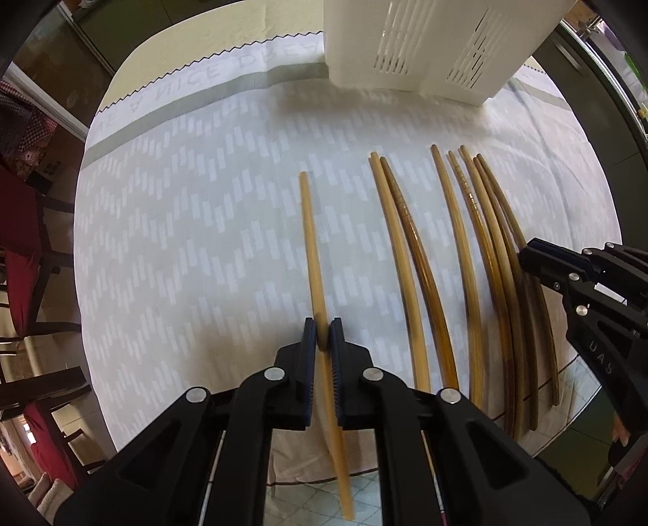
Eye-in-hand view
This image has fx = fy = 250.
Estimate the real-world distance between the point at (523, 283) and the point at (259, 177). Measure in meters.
0.187 metres
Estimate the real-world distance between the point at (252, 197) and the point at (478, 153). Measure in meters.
0.159 metres
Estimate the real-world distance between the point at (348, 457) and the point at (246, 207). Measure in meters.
0.163 metres
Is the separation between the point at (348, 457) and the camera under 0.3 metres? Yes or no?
yes
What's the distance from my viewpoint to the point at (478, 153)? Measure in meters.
0.140 metres
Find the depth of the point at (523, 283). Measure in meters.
0.130 metres
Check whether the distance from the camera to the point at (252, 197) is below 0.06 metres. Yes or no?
no
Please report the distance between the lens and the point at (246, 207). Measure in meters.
0.134 metres
